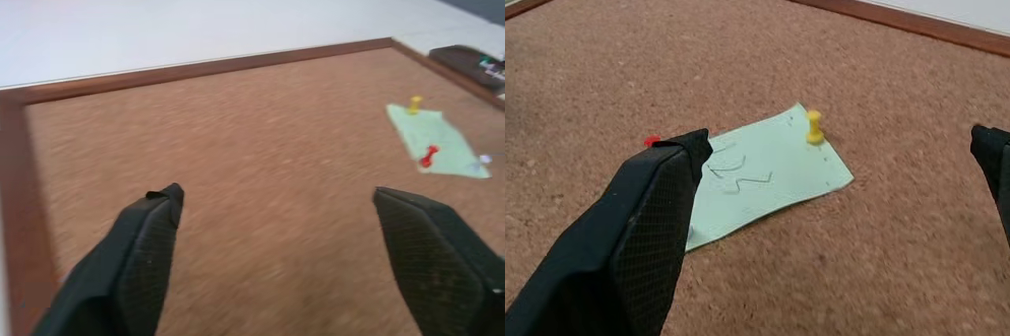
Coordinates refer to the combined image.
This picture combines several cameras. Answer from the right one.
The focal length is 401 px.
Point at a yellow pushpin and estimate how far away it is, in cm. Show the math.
Pixel: (816, 126)
Edges: (815, 110), (815, 144)
Span in the image = 144 − 110 = 34 px
Actual span ≈ 1.5 cm
Depth = focal length × actual span ÷ span in the image = 401 × 1.5 ÷ 34 = 17.7 cm
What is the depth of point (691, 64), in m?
0.225
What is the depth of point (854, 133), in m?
0.176
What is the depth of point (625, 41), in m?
0.251
